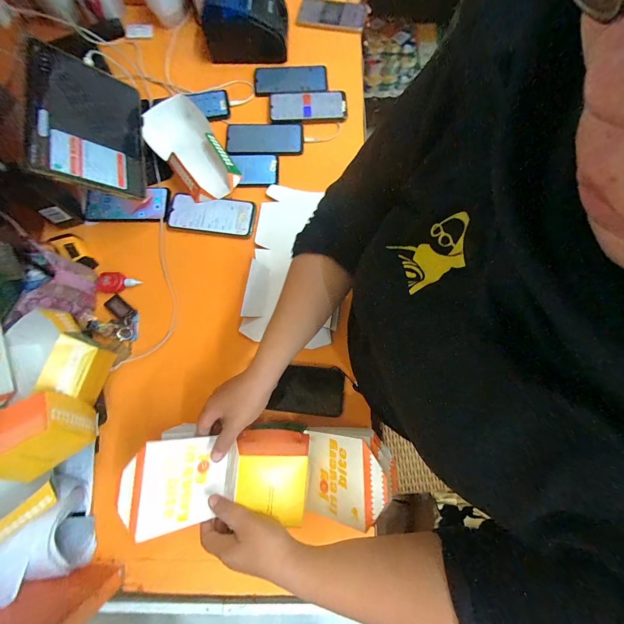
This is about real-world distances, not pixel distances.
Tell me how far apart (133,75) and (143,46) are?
14.7cm

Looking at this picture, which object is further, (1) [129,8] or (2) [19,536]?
(1) [129,8]

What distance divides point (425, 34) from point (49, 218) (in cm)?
172.0

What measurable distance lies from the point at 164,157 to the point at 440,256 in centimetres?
60.3

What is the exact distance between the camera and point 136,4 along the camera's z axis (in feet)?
2.322

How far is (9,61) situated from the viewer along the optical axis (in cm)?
57.6

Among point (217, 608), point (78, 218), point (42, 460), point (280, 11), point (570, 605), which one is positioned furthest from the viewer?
point (280, 11)

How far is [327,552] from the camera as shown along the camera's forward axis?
33.2cm

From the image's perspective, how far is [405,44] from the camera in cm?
136.2

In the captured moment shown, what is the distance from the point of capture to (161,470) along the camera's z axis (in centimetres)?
36.2

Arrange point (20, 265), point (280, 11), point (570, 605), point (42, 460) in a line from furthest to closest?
point (280, 11)
point (20, 265)
point (42, 460)
point (570, 605)

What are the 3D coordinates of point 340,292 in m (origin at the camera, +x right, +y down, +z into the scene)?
(0.037, -0.025, 0.387)

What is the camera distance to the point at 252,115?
0.646 metres

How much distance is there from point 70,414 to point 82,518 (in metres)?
0.198

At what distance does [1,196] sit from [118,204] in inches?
6.67

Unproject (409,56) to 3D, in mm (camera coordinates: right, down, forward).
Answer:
(463, -1210, 1399)

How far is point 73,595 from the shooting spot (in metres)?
0.422

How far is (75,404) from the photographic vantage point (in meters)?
0.403

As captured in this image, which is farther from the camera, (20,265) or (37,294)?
(20,265)

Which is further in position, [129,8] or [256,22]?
[129,8]

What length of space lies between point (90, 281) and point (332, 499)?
54.8 centimetres

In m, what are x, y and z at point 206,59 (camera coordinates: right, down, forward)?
(-0.257, -0.612, 0.716)

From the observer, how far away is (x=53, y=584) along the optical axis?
0.420 metres
